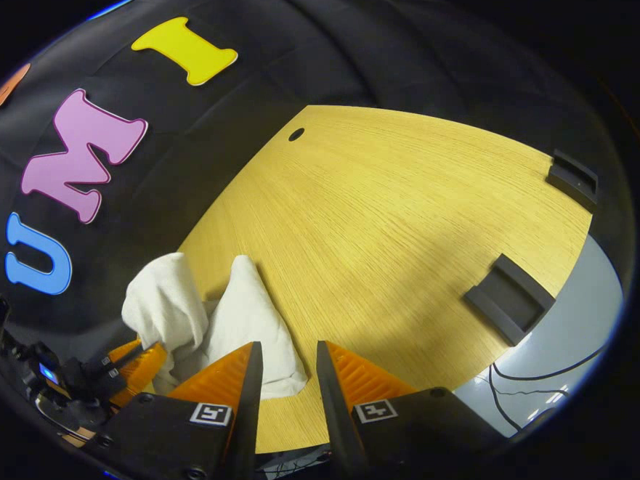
> i need the depth for the spot at pixel (356, 189)
(Unit: cm)
34 centimetres
> Work out whether the spot at pixel (130, 190) or the spot at pixel (330, 333) is the more distant one.
the spot at pixel (130, 190)
> So which is further, the spot at pixel (233, 200) or the spot at pixel (309, 249)?
the spot at pixel (233, 200)
> Which is at a greater distance from the camera, the spot at pixel (449, 168) or the spot at pixel (287, 265)?
the spot at pixel (287, 265)
> Judging from the image, how far is the spot at pixel (287, 265) from the spot at pixel (449, 168) in cm?
28 centimetres
> How much distance lies between the spot at pixel (130, 190) and the spot at pixel (330, 333), point to point in cm?
70 centimetres
